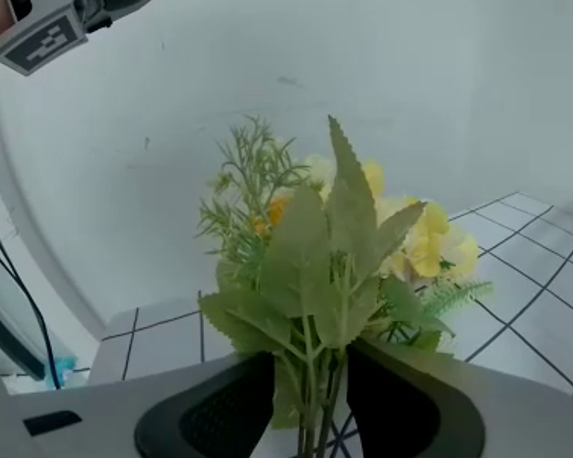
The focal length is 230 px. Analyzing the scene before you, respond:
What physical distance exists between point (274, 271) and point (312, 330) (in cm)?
3.1

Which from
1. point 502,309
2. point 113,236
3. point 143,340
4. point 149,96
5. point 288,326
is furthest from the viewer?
point 113,236

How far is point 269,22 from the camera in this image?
0.956 feet

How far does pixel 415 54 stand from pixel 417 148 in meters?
0.189

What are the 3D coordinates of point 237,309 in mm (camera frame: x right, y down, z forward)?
(-22, 36, 100)

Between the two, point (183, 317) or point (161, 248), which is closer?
point (183, 317)

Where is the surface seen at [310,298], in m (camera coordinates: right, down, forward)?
(0.010, 0.030, 0.095)

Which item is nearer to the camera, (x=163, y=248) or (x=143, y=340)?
(x=143, y=340)

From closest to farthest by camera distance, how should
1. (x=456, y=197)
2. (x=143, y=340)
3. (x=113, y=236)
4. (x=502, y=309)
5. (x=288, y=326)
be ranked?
1. (x=288, y=326)
2. (x=502, y=309)
3. (x=143, y=340)
4. (x=113, y=236)
5. (x=456, y=197)

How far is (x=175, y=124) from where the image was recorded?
337 millimetres

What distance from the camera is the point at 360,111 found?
37.5 centimetres

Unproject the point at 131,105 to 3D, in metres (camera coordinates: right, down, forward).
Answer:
(-0.249, -0.194, 0.311)

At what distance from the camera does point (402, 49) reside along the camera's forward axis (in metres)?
0.329

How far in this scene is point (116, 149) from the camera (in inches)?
13.10

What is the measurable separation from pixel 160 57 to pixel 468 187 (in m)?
0.697

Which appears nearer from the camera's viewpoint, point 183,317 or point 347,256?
point 347,256

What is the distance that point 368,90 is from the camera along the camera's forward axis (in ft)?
1.180

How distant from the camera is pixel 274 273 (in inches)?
3.87

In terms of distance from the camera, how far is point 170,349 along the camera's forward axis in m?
0.185

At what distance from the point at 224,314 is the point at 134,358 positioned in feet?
0.532

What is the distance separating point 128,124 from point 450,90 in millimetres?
611

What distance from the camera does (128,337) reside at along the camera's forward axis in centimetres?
20.2

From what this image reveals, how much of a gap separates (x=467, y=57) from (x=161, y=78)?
0.592 meters
